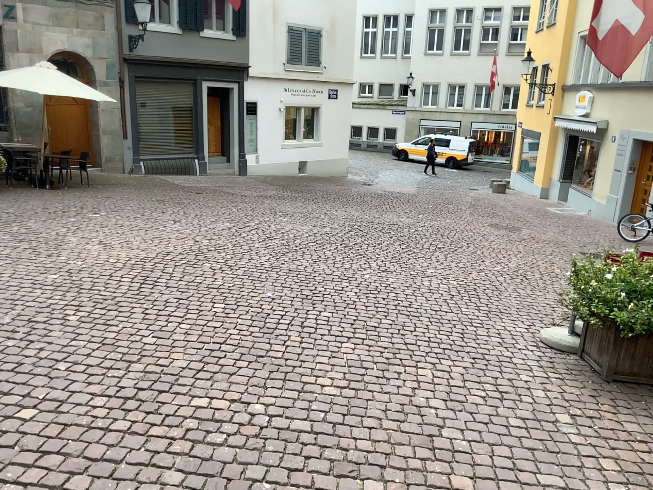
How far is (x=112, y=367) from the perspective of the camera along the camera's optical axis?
329cm

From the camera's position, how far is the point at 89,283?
4938 millimetres

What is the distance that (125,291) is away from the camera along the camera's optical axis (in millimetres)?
4789

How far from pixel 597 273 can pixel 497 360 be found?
3.15 feet

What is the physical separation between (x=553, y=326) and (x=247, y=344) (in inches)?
108

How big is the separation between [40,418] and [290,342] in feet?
5.72

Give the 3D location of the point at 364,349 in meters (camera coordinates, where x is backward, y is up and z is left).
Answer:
(-3.96, -0.76, -0.32)

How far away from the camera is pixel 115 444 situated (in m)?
2.51

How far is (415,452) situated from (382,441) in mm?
170

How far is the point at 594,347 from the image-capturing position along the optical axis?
4.06 metres

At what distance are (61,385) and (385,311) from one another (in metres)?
2.77

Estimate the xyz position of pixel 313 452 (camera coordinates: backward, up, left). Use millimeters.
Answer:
(-2592, -983, 35)

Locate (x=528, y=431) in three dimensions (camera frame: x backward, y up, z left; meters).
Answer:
(-2.97, -1.02, -1.13)

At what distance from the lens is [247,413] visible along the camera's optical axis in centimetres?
289

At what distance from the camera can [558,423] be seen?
3.09 m

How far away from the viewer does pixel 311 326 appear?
171 inches

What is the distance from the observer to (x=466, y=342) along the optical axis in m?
4.32
